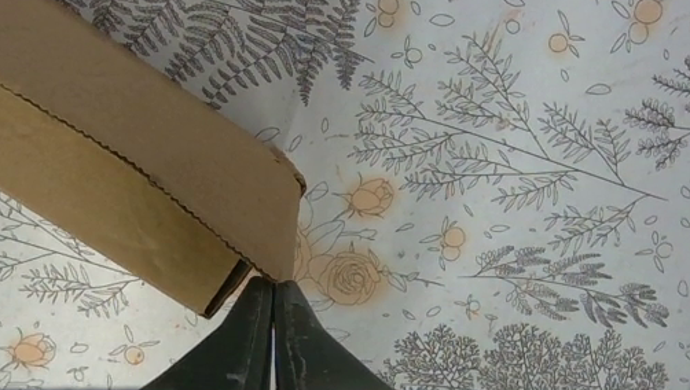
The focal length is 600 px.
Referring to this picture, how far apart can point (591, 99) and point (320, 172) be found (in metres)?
0.13

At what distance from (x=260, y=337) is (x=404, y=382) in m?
0.21

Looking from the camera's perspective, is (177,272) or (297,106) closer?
(177,272)

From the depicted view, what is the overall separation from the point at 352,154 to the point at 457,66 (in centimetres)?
6.0

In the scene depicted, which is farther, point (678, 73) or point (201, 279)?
point (678, 73)

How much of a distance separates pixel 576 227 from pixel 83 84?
0.23 meters

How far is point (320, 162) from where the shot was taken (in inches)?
10.53

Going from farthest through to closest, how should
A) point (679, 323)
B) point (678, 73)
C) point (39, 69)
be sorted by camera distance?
point (679, 323)
point (678, 73)
point (39, 69)

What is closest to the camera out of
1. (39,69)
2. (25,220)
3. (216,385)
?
(216,385)

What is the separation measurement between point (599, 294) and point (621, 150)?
71 millimetres

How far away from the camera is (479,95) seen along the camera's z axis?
27.5 centimetres

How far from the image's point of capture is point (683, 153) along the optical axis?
29.9 centimetres

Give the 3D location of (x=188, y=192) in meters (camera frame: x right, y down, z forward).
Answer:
(-0.042, -0.001, 0.157)

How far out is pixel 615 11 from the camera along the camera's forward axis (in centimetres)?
27.9

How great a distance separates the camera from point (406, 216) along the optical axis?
0.28m

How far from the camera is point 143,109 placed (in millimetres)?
173

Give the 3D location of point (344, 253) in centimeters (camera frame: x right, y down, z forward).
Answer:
(-0.1, 2.7, 27.8)

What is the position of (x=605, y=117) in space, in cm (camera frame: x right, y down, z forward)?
(11.8, -3.5, 28.8)

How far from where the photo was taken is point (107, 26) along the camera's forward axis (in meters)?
0.24

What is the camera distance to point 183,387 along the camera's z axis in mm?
78

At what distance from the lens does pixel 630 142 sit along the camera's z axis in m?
0.29
